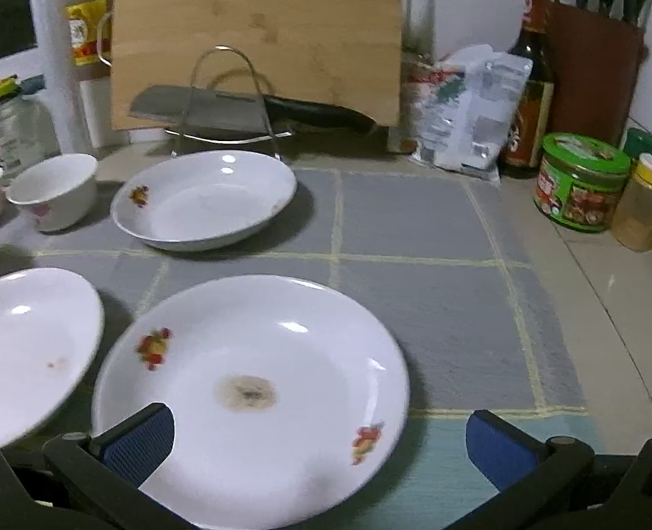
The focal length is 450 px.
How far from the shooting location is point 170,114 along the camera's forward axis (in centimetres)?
51.8

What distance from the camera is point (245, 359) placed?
0.292m

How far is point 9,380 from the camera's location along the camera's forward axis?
10.80 inches

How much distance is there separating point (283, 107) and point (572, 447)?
1.585 feet

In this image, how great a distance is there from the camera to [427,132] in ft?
1.728

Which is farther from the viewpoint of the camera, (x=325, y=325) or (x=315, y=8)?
(x=315, y=8)

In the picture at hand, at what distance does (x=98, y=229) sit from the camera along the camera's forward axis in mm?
442

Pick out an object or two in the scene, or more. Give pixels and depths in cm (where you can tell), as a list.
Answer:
- wooden cutting board (258, 27): 48.7 cm
- wire rack (254, 78)
- glass jar (8, 125)
- knife block (594, 64): 43.9 cm

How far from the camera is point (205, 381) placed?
27.8cm

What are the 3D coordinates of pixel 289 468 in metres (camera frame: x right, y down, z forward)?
(-0.020, 0.110, 0.230)

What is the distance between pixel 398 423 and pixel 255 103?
1.338 feet

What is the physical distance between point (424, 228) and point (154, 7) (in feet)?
1.399

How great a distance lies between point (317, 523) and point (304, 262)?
0.228m

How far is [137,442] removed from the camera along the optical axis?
0.104m

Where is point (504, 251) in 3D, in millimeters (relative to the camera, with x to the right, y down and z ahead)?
(167, -14, 403)

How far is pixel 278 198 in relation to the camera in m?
0.447

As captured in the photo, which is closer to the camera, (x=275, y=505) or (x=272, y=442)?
(x=275, y=505)

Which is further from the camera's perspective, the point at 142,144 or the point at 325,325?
the point at 142,144
